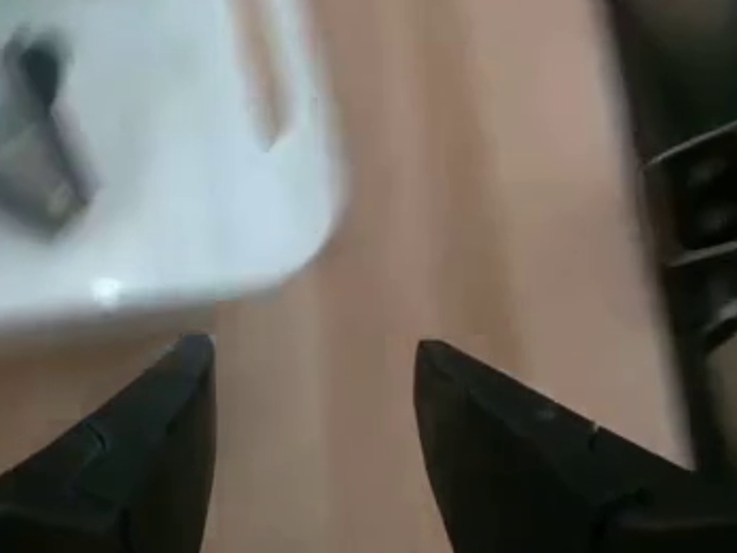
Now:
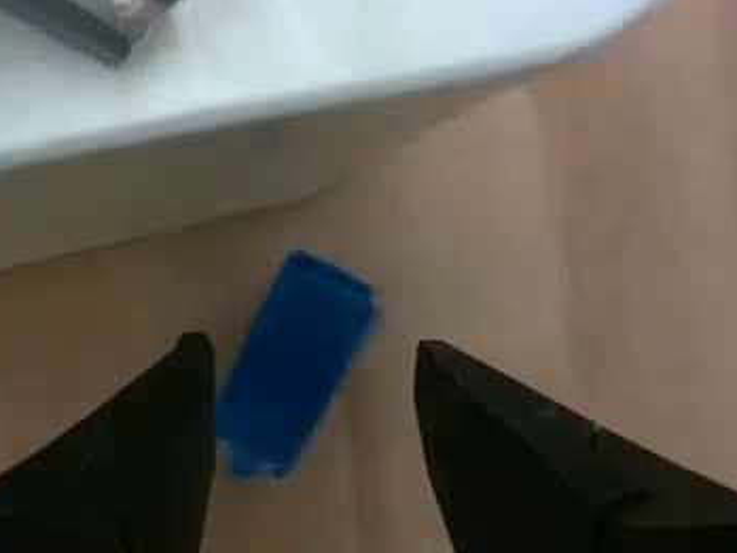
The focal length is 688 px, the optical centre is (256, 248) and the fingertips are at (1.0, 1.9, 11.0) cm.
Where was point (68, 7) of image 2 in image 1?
[23, 203]
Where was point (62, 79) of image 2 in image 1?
[14, 246]
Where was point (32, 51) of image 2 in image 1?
out of view
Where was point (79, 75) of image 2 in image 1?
[25, 244]
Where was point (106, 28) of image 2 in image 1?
[44, 217]
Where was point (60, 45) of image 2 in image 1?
[15, 222]
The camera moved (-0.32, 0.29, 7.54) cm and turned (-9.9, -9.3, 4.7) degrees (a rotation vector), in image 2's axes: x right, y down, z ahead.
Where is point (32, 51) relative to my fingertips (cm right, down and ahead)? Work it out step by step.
Same point in image 1: out of view, so can't triangulate
Estimated depth ≈ 14.8 cm
Right of the camera = (x - centre x) × depth / focal length = (32 - 256) × 14.8 / 688 = -4.8 cm
Down from the camera = (y - centre y) × depth / focal length = (51 - 248) × 14.8 / 688 = -4.2 cm
Offset = (right, down, depth) - fingertips = (-4.8, -4.2, 14.8) - (1.0, 1.9, 11.0) = (-5.8, -6.1, 3.8) cm
Would closing now pinch that exact spot? no
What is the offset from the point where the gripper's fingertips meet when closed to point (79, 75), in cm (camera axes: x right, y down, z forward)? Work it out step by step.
Same point in image 1: (25, 244)
Lens distortion: small
With the camera's turn undone = (25, 244) rotated by (9.9, 9.3, -4.7) degrees = (137, 140)
Parallax in y = 140 - 75 = 65 px
Pixels from centre = 140 - 248 = -108 px
Depth = (focal length × move down - pixels from centre × move ahead) / parallax = (688 × 0.29 - (-108) × 7.54) / 65 = (199.52 - (-814.32)) / 65 = 1013.84 / 65 = 15.6 cm
Right of the camera = (x - centre x) × depth / focal length = (79 - 256) × 15.6 / 688 = -4.0 cm
Down from the camera = (y - centre y) × depth / focal length = (75 - 248) × 15.6 / 688 = -3.9 cm
Offset = (right, down, depth) - fingertips = (-4.0, -3.9, 15.6) - (1.0, 1.9, 11.0) = (-5.0, -5.8, 4.6) cm
Would closing now pinch that exact spot? no
